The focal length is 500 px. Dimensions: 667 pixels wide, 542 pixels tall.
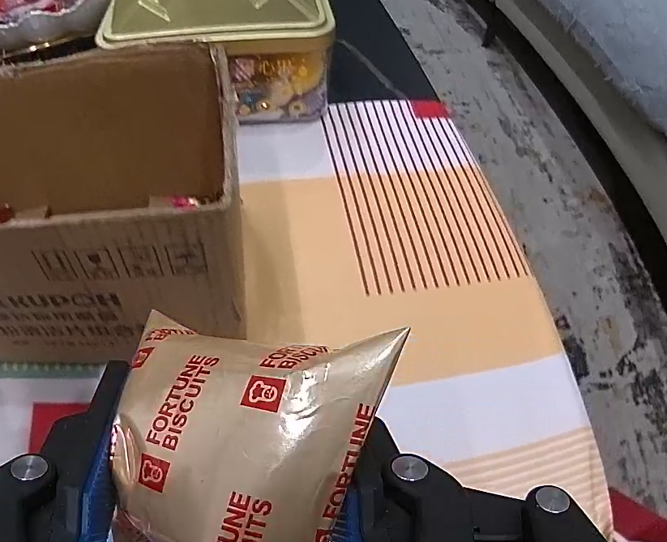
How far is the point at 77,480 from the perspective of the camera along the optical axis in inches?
2.69

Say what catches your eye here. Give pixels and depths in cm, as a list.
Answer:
- fortune biscuit bag (255, 458): 7.6 cm
- tabletop (438, 248): 39.8 cm

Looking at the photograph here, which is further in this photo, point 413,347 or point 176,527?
point 413,347

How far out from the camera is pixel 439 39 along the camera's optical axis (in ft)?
4.337

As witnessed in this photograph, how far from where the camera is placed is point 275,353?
0.092m

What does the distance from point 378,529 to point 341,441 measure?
0.053 feet

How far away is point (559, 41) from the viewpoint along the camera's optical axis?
969mm

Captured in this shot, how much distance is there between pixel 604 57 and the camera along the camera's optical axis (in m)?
0.783

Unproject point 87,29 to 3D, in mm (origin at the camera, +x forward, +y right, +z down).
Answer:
(434, -249, -256)

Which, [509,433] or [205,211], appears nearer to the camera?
[205,211]

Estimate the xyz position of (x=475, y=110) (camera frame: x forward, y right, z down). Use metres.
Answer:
(1.142, 0.358, -0.376)

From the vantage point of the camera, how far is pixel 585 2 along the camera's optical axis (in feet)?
2.592

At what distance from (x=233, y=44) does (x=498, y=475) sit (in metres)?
0.382

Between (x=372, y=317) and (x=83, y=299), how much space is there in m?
0.199

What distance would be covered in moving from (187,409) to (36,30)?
491 mm

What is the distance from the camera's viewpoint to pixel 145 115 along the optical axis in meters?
0.315

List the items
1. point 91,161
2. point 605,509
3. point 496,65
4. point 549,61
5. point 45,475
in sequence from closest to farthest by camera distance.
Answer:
point 45,475 < point 605,509 < point 91,161 < point 549,61 < point 496,65

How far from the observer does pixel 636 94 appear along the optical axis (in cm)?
72.9
